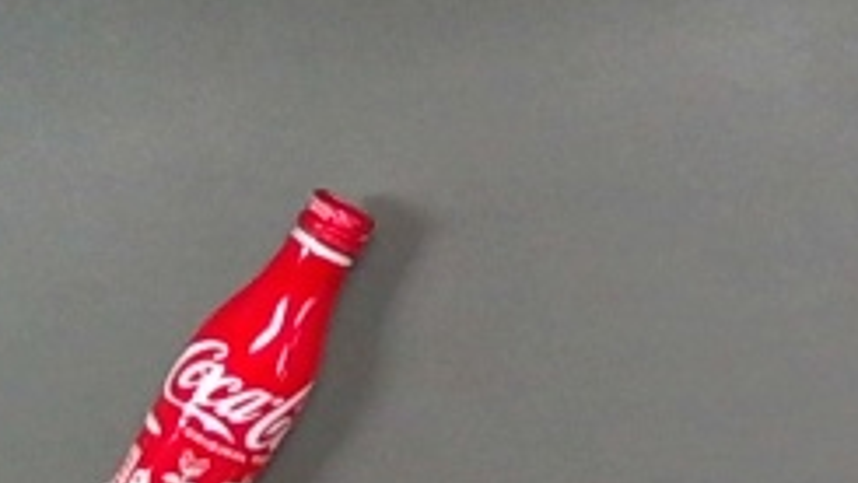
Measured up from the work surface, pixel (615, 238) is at 0.0 in.
